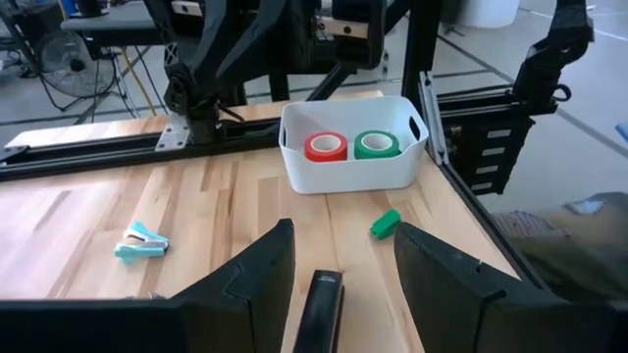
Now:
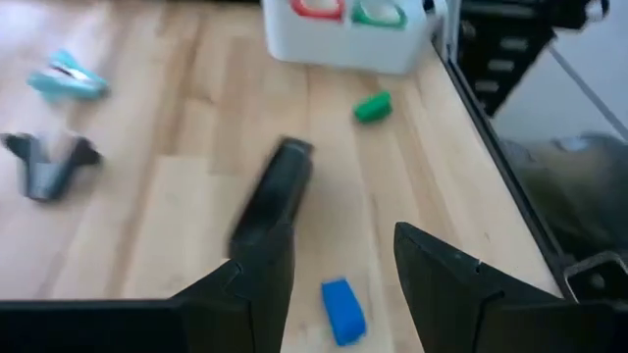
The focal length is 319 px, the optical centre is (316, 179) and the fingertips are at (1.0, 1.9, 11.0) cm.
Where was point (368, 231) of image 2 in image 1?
[401, 339]
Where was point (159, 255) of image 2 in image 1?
out of view
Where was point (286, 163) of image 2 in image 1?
[322, 296]
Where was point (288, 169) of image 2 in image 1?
[326, 298]
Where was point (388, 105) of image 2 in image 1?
[398, 220]
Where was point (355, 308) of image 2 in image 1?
out of view
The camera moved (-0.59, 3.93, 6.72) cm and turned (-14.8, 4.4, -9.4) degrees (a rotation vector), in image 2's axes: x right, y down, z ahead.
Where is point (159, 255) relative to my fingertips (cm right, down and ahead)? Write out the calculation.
Match in image 1: out of view, so can't triangulate
Estimated depth: about 22.2 cm
Right of the camera: about -11.1 cm
Down from the camera: about 5.3 cm
From the fingertips = (right, down, depth) - fingertips = (-11.1, 5.3, 22.2) - (1.0, 1.9, 11.0) = (-12.1, 3.4, 11.2) cm
Would the fingertips close on that exact spot? no
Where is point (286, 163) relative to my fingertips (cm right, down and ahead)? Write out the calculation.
Match in image 1: (322, 296)
Lens distortion: small
Without the rotation = (322, 296) rotated by (14.8, -4.4, 9.4) degrees = (286, 207)
Shift in y = 207 - 163 = 44 px
Pixels from centre = 207 - 179 = 28 px
Depth = (focal length * move down - pixels from centre * move ahead) / shift = (319 * 3.93 - 28 * 6.72) / 44 = (1253.67 - 188.16) / 44 = 1065.51 / 44 = 24.2 cm
Right of the camera = (x - centre x) * depth / focal length = (286 - 316) * 24.2 / 319 = -2.3 cm
Down from the camera = (y - centre y) * depth / focal length = (163 - 179) * 24.2 / 319 = -1.2 cm
From the fingertips = (right, down, depth) - fingertips = (-2.3, -1.2, 24.2) - (1.0, 1.9, 11.0) = (-3.3, -3.1, 13.2) cm
Would the fingertips close on that exact spot? no
